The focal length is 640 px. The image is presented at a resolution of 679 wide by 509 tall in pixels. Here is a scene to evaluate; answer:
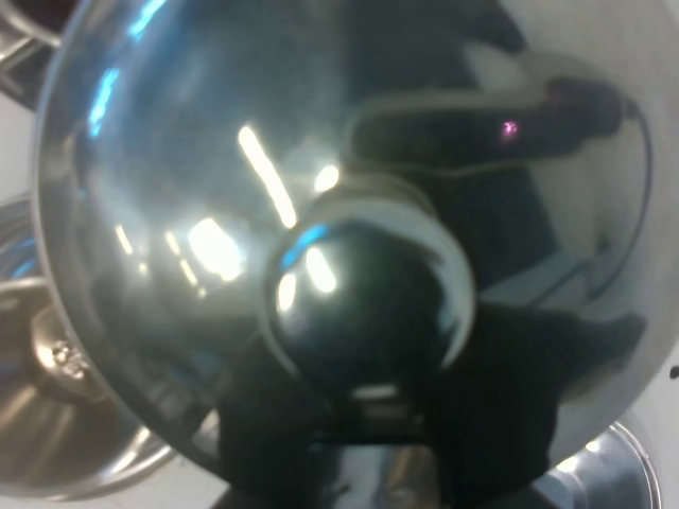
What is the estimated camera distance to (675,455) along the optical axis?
0.842ft

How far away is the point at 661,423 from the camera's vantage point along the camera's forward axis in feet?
0.841

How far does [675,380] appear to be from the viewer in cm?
25.6

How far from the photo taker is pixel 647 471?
10.02 inches

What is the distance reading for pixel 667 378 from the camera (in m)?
0.255
